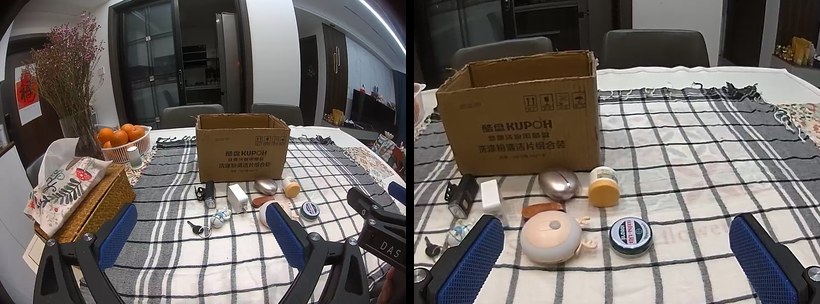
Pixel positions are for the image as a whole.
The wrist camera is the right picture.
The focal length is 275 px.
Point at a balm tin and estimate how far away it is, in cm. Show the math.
Pixel: (631, 236)
Edges: (609, 236), (652, 236)
Apparent size = 652 − 609 = 43 px
Real size ≈ 4.7 cm
Depth = focal length × real size / apparent size = 275 × 4.7 / 43 = 30.1 cm
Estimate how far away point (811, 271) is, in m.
0.061
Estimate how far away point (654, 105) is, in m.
0.604
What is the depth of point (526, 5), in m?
3.053
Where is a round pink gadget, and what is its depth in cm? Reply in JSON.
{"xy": [551, 238], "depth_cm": 26.9}
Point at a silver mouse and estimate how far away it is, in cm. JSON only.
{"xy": [558, 185], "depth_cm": 35.2}
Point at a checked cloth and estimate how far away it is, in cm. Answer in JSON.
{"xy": [700, 187], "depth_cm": 37.5}
